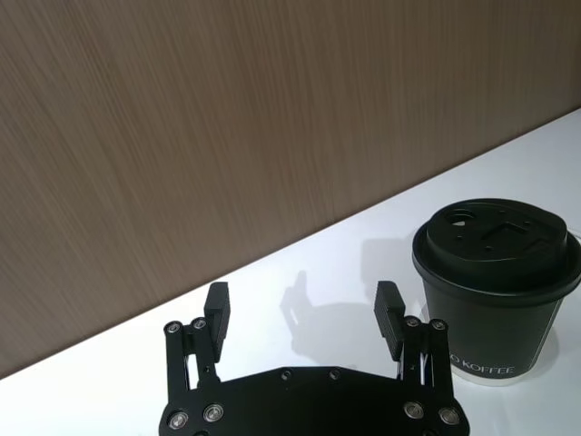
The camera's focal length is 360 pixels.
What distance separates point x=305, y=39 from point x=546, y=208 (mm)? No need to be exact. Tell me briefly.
Roughly 309 millimetres in a straight line.
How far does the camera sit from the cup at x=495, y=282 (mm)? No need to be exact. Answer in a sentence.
I'd say 183 millimetres.
